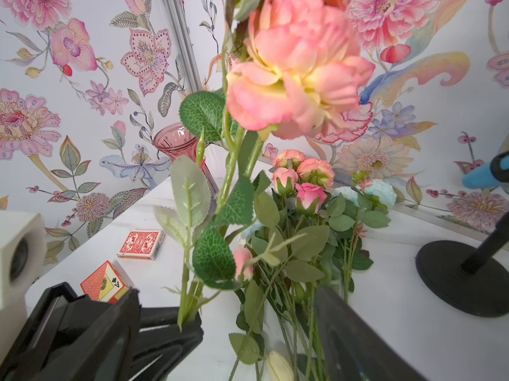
What is the lateral distance, with direction, from the gripper tips to the blue microphone in mm? A rough figure will do. Leave out the unit. Count right as positive.
=> 376
How far forward must the end effector still travel before its fingertips draw even with the blue microphone in mm? A rough figure will do. Leave out the unit.
=> 235
